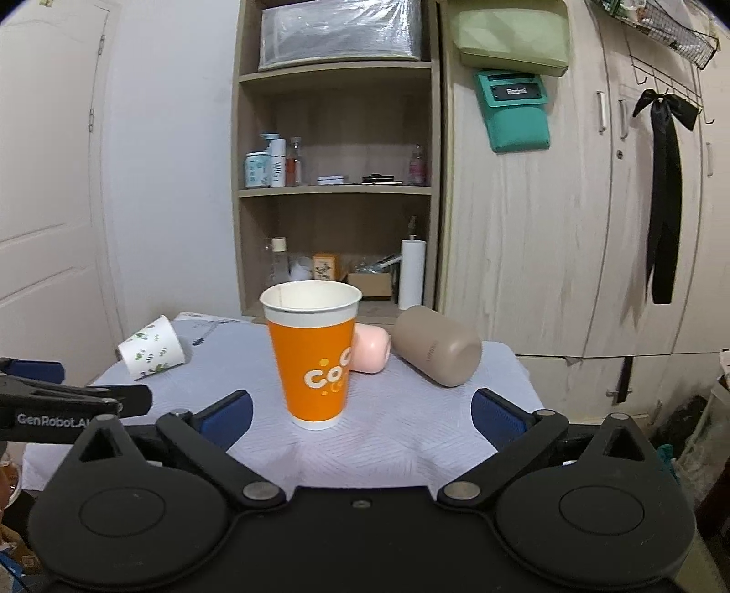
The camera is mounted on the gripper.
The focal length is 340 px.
Query: Find the orange cup. Give the pixel, then the depth in centimeters.
Result: (312, 353), 29 centimeters
